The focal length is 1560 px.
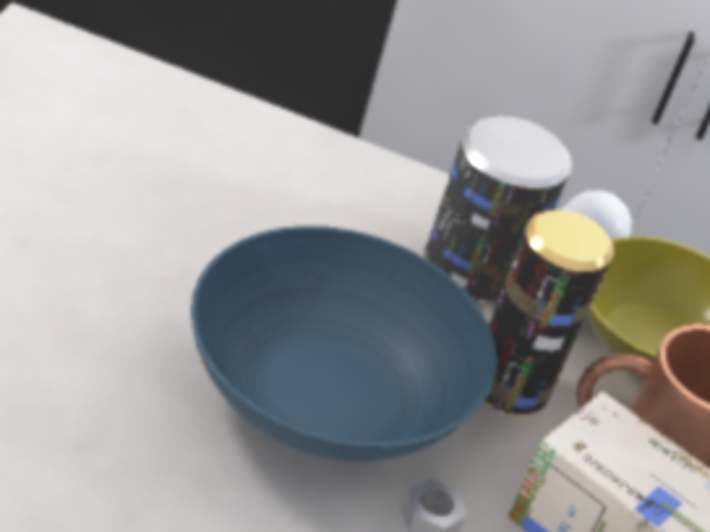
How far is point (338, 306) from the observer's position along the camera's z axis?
3.358 feet

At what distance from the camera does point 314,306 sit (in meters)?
1.020

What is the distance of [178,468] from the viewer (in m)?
0.911

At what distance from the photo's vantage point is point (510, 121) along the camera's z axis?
3.474 ft

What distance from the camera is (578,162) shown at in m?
2.199

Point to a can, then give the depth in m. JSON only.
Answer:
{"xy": [494, 202], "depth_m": 1.024}

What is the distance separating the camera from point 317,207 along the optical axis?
44.17 inches

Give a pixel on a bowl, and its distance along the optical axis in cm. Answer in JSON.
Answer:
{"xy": [340, 342], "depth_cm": 101.5}

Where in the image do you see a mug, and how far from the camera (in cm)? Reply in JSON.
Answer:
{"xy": [708, 376], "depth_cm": 99.7}

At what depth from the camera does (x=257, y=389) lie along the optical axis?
38.02 inches
